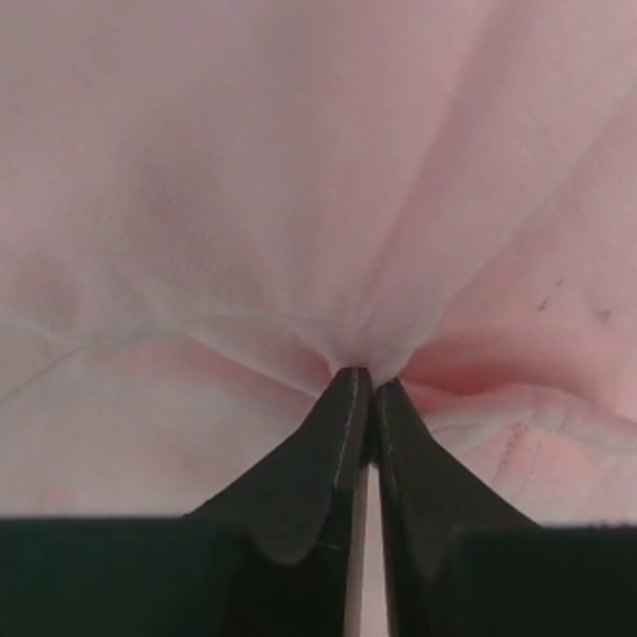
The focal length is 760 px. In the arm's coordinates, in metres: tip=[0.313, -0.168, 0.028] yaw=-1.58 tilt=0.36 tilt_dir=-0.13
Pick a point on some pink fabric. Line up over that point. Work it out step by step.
Pink fabric: pixel (603, 135)
Going straight down, the gripper lands at: (367, 358)
Error right in the image ≈ 0.044 m
Error up in the image ≈ 0.047 m
Image right, in the arm's axes = (cos(yaw), sin(yaw)) = (cos(-1.58), sin(-1.58)) = (-0.009, -1.000)
Image up, in the arm's axes = (-sin(yaw), cos(yaw)) = (1.000, -0.009)
Move = error right × image right + error up × image up = 0.044 × (-0.009, -1.000) + 0.047 × (1.000, -0.009) = (0.047, -0.044) m
New position = tip + move = (0.313, -0.168) + (0.047, -0.044) = (0.360, -0.212) m
Length of the move = √(0.047² + (-0.044)²) = 0.064 m
Lined up before moving (within 0.02 m)? 0.064 ≥ 0.02, so no
